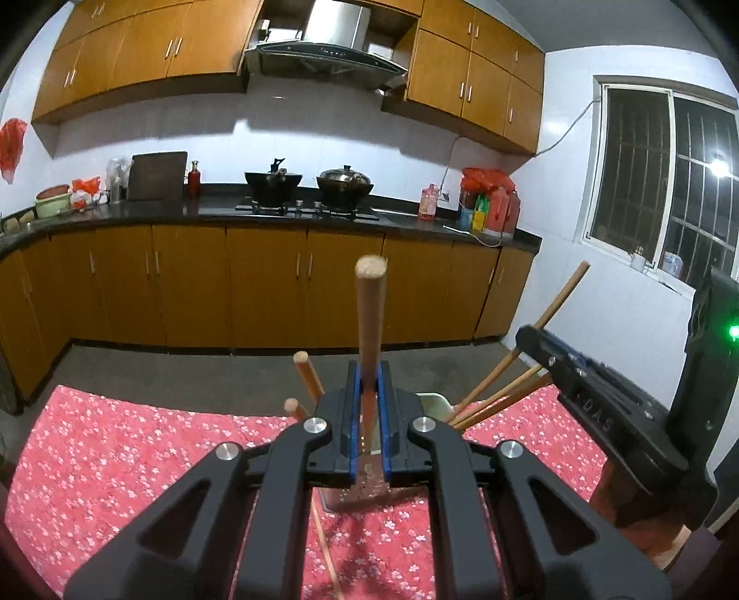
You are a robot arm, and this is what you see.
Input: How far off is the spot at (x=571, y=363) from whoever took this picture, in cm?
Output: 12.0cm
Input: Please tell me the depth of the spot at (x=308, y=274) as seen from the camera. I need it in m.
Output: 1.346m
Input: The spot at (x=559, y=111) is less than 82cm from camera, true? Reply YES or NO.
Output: NO
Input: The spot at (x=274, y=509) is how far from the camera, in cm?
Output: 4.8cm
